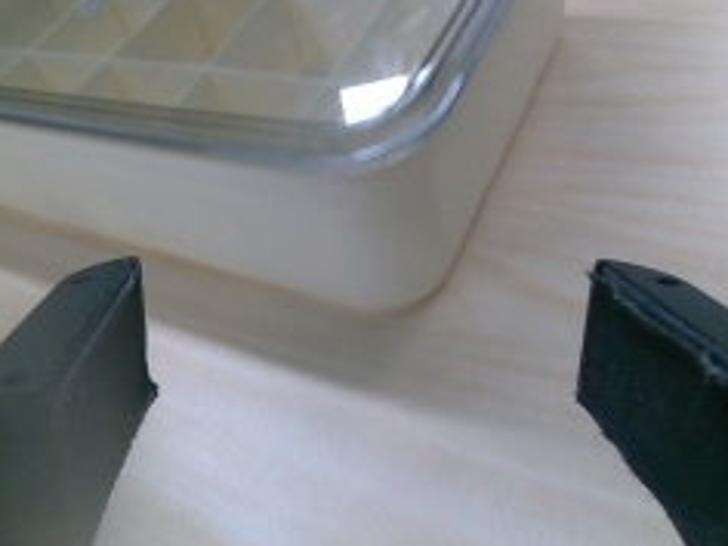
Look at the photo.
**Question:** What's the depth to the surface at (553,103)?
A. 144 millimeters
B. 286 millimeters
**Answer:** B

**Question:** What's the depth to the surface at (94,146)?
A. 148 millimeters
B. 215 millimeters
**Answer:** B

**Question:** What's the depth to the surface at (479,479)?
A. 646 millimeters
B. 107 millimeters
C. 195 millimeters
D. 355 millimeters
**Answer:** C

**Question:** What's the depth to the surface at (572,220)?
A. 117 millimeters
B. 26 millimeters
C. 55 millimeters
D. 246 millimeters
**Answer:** D

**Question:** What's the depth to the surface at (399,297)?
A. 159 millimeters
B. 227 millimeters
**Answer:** B

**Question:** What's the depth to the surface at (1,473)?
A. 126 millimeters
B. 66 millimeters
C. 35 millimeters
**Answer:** B

